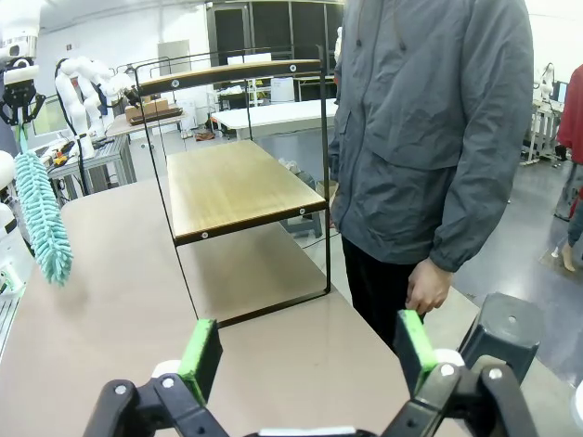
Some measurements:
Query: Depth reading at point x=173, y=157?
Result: 0.70 m
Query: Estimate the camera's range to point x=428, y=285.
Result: 0.51 m
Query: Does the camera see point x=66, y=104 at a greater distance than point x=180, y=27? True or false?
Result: false
